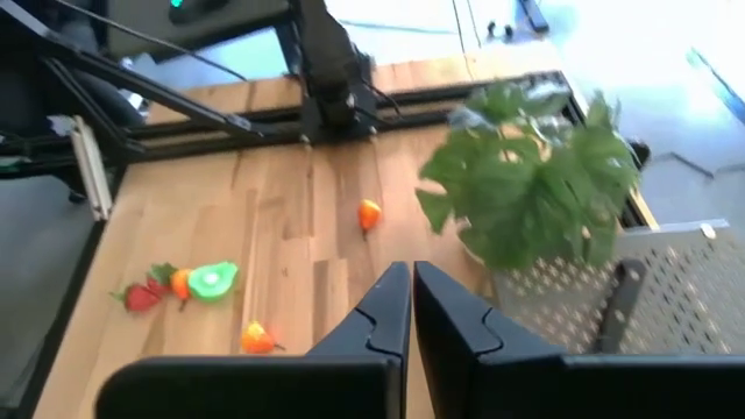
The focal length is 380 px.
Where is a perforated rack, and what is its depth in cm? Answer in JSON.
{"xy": [668, 312], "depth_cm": 28.7}
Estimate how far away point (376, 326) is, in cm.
6.6
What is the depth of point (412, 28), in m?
2.248
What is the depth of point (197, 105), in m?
0.548
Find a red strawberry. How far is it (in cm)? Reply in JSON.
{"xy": [137, 298], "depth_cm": 45.9}
